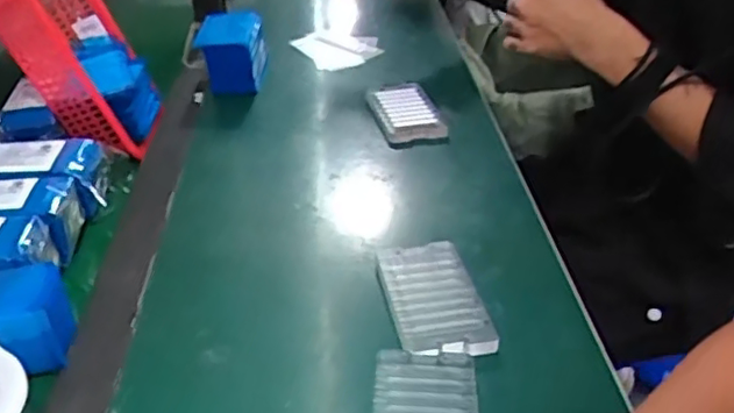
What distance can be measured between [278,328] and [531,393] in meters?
0.197

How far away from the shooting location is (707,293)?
2.784ft

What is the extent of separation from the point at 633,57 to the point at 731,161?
0.153 metres

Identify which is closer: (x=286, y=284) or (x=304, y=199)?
(x=286, y=284)

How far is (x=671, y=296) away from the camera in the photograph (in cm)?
83.5

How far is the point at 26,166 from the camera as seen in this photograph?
0.624 m

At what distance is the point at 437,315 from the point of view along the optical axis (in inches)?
20.66

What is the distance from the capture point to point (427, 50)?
1102 mm

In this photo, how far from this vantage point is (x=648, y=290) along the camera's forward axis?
839 millimetres

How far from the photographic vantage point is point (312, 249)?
24.01 inches

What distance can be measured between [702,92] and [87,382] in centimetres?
58.8

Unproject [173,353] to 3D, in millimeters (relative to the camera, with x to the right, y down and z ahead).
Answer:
(-143, 108, 514)

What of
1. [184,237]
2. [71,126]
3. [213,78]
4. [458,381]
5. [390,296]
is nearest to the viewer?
[458,381]

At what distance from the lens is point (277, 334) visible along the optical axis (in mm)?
541

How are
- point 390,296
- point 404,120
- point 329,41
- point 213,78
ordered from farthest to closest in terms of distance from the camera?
point 329,41 → point 213,78 → point 404,120 → point 390,296

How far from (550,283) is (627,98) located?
0.774 feet

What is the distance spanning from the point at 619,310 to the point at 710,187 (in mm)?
197

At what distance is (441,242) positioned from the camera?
606 mm

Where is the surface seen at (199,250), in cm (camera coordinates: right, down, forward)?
(-14.6, 3.9, 60.7)

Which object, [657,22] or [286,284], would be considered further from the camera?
[657,22]

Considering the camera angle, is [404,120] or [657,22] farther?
[404,120]

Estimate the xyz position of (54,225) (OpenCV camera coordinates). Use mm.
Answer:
(-258, 15, 574)

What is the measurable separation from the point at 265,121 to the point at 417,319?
17.84 inches
